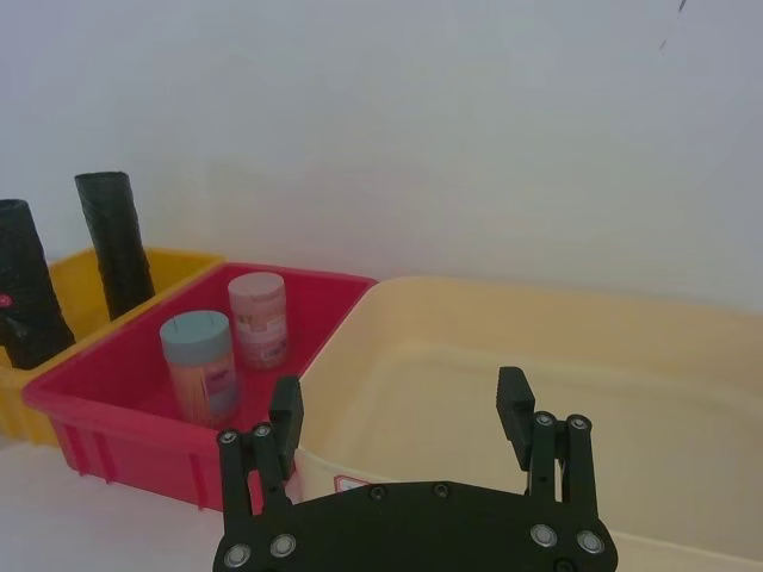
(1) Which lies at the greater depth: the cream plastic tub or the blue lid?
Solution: The cream plastic tub lies farther out.
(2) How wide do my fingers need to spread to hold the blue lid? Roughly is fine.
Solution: I'd say 2 in.
